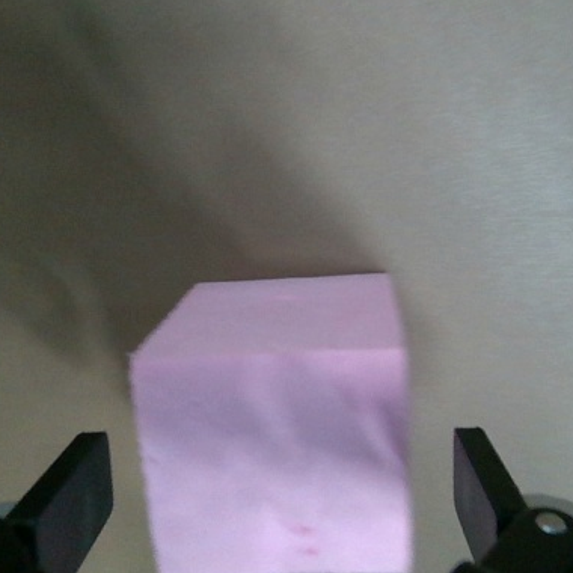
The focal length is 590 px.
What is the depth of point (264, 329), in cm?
14.2
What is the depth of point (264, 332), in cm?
13.9
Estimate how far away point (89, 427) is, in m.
0.197
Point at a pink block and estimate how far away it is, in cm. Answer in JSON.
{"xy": [269, 385], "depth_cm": 12.7}
